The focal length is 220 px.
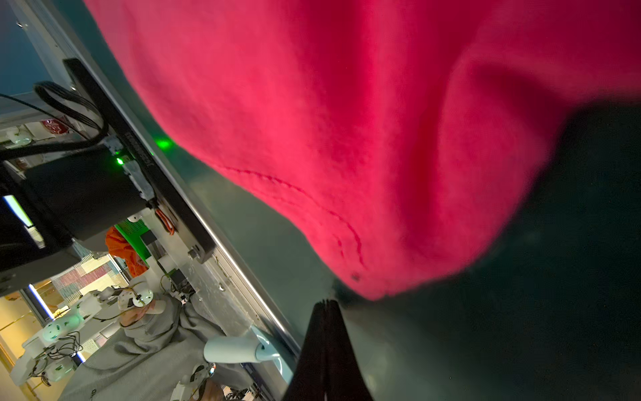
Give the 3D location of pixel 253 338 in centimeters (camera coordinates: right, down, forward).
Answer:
(-7.0, 14.5, 23.8)

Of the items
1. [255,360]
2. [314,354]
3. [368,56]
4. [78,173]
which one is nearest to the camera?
[368,56]

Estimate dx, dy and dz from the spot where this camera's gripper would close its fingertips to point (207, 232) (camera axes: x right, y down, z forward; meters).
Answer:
(-0.093, -0.019, 0.093)

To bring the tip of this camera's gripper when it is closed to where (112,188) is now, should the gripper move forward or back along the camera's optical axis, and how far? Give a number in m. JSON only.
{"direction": "forward", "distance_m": 0.082}

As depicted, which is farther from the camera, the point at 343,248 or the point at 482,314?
the point at 343,248

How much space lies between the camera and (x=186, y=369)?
741 mm

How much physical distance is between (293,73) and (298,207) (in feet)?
0.137

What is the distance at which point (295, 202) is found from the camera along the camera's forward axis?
76 millimetres

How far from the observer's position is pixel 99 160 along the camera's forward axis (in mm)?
178

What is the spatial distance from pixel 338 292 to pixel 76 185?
0.663 ft

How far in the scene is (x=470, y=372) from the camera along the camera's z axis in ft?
0.220

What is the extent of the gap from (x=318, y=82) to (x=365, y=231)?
0.041 meters

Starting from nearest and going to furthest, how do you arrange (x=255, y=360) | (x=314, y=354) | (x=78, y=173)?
(x=314, y=354) → (x=78, y=173) → (x=255, y=360)

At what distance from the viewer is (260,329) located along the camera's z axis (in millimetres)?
213

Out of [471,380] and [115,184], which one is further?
[115,184]

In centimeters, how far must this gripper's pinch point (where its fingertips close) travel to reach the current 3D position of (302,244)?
3.0

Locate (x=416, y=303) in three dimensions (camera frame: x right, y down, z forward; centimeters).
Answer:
(3.0, 3.2, 6.9)

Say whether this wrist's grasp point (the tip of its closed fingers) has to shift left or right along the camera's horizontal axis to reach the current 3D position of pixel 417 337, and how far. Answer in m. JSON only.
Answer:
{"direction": "right", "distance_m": 0.034}

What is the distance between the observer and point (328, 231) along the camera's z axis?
0.251ft

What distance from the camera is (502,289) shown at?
4.9 cm

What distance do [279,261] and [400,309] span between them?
67 millimetres

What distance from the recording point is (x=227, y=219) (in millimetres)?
144

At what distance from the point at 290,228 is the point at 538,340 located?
78 mm

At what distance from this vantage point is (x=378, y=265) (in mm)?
71

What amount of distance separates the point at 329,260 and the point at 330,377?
0.110 feet

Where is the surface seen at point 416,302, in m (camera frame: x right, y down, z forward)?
(0.029, 0.032, 0.069)
